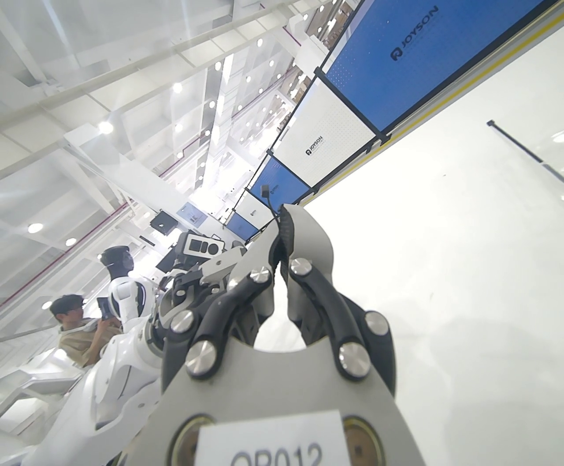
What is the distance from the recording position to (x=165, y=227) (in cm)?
517.3

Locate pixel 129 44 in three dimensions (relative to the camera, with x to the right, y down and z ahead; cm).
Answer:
(-421.8, -477.9, 526.7)

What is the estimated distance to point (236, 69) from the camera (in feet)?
23.01

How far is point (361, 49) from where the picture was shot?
5.896ft

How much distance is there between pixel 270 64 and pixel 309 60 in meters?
1.57

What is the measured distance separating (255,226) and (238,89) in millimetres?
6033

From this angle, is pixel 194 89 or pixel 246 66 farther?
pixel 246 66

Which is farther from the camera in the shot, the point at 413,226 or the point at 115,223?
the point at 115,223

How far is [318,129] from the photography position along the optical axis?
2.52 m

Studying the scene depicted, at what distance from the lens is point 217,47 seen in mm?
6116

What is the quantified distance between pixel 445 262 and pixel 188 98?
8419 mm

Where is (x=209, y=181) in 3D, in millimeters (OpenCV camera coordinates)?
(-3009, -1631, 7857)

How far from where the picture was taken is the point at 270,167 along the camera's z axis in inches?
130.42

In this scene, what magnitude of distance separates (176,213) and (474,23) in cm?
586.8

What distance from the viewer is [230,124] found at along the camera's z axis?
778.1cm

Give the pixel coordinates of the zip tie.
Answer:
[265, 190]

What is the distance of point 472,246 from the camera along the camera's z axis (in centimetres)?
18.0

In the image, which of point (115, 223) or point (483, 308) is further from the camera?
point (115, 223)
